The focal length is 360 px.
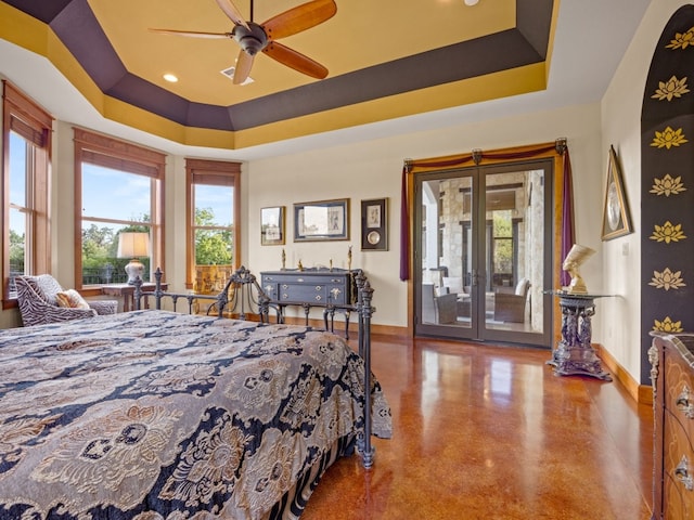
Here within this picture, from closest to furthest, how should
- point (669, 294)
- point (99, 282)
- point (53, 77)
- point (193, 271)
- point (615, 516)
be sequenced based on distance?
point (615, 516) → point (669, 294) → point (53, 77) → point (99, 282) → point (193, 271)

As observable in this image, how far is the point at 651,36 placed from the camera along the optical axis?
2639 millimetres

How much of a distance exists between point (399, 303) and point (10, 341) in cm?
427

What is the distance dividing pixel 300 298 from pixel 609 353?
382 cm

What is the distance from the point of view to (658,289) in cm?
275

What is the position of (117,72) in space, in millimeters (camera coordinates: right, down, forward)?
(-2789, -2288, 4398)

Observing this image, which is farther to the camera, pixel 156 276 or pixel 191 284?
pixel 191 284

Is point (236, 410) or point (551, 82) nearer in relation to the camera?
point (236, 410)

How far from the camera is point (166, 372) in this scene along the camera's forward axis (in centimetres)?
127

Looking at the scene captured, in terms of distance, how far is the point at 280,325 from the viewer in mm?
2109

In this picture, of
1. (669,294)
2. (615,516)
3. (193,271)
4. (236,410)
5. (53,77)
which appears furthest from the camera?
(193,271)

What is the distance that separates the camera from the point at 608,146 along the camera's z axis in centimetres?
389

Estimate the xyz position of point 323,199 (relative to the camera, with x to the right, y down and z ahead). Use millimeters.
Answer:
(-376, -972, 5840)

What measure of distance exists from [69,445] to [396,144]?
516cm

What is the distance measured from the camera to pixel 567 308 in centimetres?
362

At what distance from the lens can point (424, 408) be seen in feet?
8.87

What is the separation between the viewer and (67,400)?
1023 millimetres

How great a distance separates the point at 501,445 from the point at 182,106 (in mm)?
5795

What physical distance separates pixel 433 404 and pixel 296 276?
3131 mm

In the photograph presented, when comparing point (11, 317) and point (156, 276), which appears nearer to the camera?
point (156, 276)

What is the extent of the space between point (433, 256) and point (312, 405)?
387 cm

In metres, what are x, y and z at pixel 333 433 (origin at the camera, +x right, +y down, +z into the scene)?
(-0.06, 0.83, 1.72)

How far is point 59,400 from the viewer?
3.35ft
